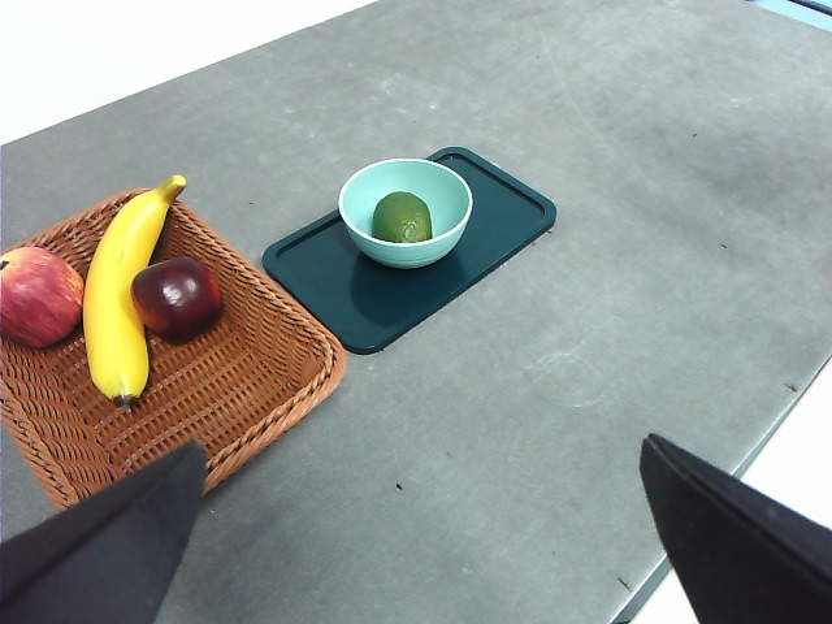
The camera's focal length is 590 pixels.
Prompt: Using depth, how far is the dark maroon fruit at x=176, y=298 from the red apple at x=37, y=295? In centimeters, please. Roughly is fine. Answer in JSON.
Response: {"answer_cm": 10}

Prompt: Planning a pinch grasp: is the dark maroon fruit narrower than the 10cm finger gap? Answer in JSON.
Response: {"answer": true}

Prompt: I want to know how far the dark maroon fruit is from the camera. In centimeters, please. Roughly is fine. Answer in JSON.
Response: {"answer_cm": 44}

